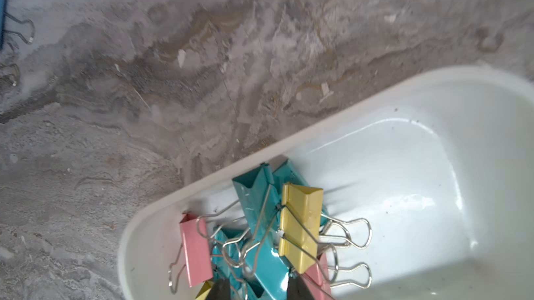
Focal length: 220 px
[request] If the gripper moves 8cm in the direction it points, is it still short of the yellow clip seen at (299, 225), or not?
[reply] No
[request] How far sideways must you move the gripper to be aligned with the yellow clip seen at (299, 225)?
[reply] Right: 2.6cm
